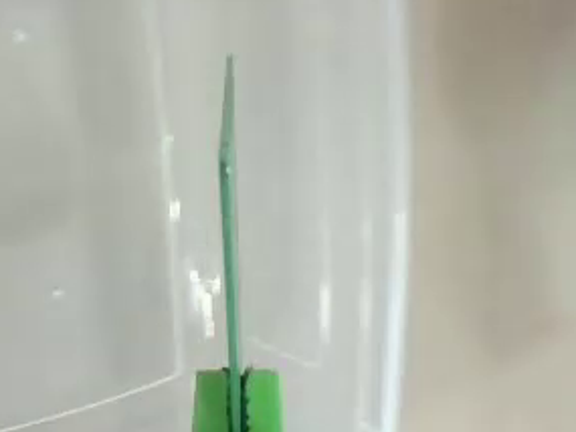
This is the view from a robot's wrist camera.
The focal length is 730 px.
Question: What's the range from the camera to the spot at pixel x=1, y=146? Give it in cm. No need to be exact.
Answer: 27

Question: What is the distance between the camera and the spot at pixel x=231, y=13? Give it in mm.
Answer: 315

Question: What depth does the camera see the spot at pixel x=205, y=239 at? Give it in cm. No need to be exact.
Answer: 34

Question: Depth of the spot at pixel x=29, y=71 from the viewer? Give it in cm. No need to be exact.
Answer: 27

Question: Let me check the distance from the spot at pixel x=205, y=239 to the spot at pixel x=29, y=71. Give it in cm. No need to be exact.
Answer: 11

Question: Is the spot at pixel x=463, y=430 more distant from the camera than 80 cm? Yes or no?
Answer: no

